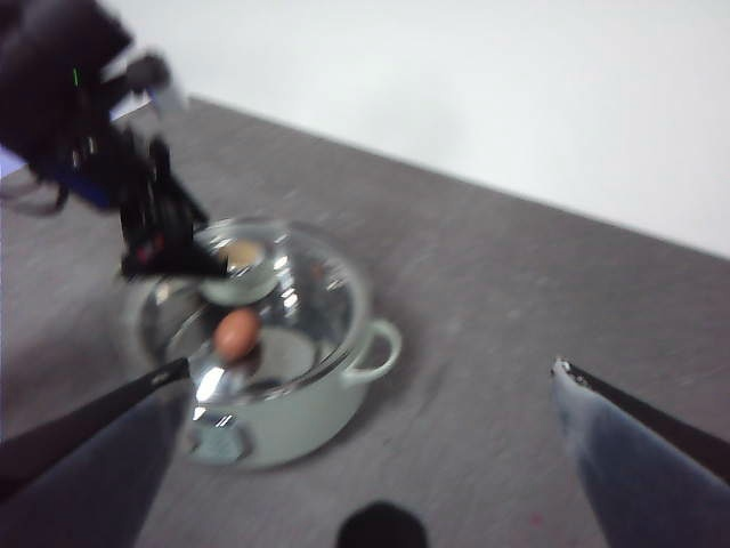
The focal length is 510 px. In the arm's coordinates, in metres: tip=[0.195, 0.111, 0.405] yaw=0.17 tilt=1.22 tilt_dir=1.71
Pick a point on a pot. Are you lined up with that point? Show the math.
Pot: pixel (309, 424)
Going straight down, the gripper lands: below the picture
Offset right in the picture ≈ -0.028 m
Offset up in the picture ≈ 0.177 m
Picture right, in the arm's axes = (cos(yaw), sin(yaw)) = (cos(0.17), sin(0.17)) = (0.986, 0.169)
Picture up, in the arm's axes = (-sin(yaw), cos(yaw)) = (-0.169, 0.986)
Move = offset right × picture right + offset up × picture up = -0.028 × (0.986, 0.169) + 0.177 × (-0.169, 0.986) = (-0.058, 0.170) m
New position = tip + move = (0.195, 0.111) + (-0.058, 0.170) = (0.137, 0.281) m
Distance to move = √((-0.058)² + 0.170²) = 0.180 m
Lined up (within 0.02 m)? 0.180 ≥ 0.02, so no
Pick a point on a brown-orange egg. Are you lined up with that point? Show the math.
Brown-orange egg: pixel (237, 333)
Going straight down, the gripper lands: below the picture
Offset right in the picture ≈ -0.114 m
Offset up in the picture ≈ 0.280 m
Picture right, in the arm's axes = (cos(yaw), sin(yaw)) = (cos(0.17), sin(0.17)) = (0.986, 0.169)
Picture up, in the arm's axes = (-sin(yaw), cos(yaw)) = (-0.169, 0.986)
Move = offset right × picture right + offset up × picture up = -0.114 × (0.986, 0.169) + 0.280 × (-0.169, 0.986) = (-0.160, 0.257) m
New position = tip + move = (0.195, 0.111) + (-0.160, 0.257) = (0.035, 0.368) m
Distance to move = √((-0.160)² + 0.257²) = 0.303 m
Lined up (within 0.02 m)? 0.303 ≥ 0.02, so no
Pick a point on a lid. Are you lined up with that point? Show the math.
Lid: pixel (309, 285)
Going straight down, the gripper lands: below the picture
Offset right in the picture ≈ -0.045 m
Offset up in the picture ≈ 0.333 m
Picture right, in the arm's axes = (cos(yaw), sin(yaw)) = (cos(0.17), sin(0.17)) = (0.986, 0.169)
Picture up, in the arm's axes = (-sin(yaw), cos(yaw)) = (-0.169, 0.986)
Move = offset right × picture right + offset up × picture up = -0.045 × (0.986, 0.169) + 0.333 × (-0.169, 0.986) = (-0.101, 0.321) m
New position = tip + move = (0.195, 0.111) + (-0.101, 0.321) = (0.094, 0.432) m
Distance to move = √((-0.101)² + 0.321²) = 0.337 m
Lined up (within 0.02 m)? 0.337 ≥ 0.02, so no
